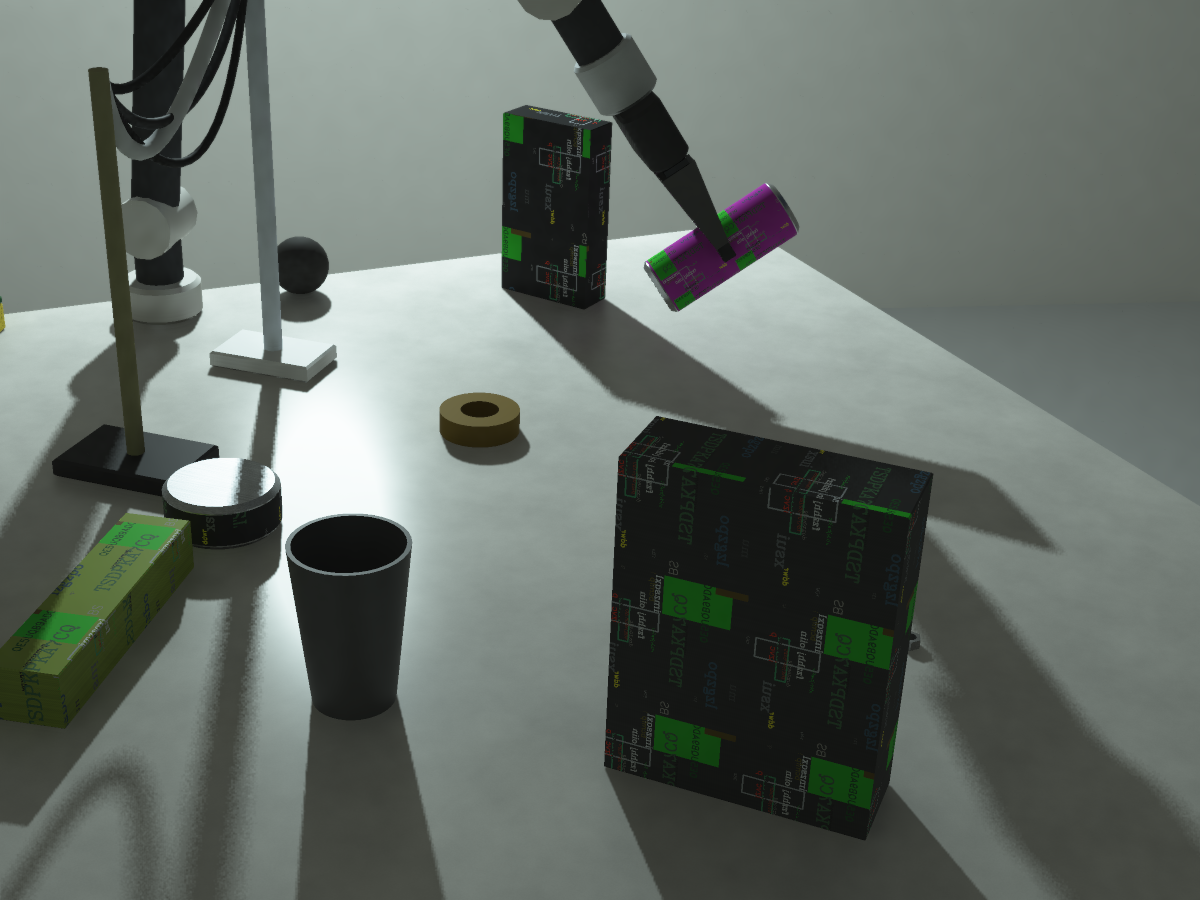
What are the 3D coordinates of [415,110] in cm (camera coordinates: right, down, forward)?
(-43.0, -79.1, 384.2)

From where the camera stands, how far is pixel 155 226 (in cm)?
151.0

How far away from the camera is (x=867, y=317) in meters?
1.637

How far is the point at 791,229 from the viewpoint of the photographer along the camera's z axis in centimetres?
143.2

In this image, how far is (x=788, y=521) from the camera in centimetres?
85.7

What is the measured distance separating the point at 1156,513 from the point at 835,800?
499 mm

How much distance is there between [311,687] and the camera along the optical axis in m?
1.010

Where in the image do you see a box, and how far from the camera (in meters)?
[92,619], 1.025 meters

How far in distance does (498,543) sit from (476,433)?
15.9cm

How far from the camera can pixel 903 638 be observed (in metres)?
0.899

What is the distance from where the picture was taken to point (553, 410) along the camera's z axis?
1415mm

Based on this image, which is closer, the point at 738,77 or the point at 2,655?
the point at 2,655

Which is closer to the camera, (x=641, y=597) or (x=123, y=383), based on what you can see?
(x=641, y=597)

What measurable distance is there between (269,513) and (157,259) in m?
0.446

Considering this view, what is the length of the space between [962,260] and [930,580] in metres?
3.172

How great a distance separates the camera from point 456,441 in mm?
1348

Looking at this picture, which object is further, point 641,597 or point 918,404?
point 918,404

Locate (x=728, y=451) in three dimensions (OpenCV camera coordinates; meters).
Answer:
(0.069, 0.001, 0.891)
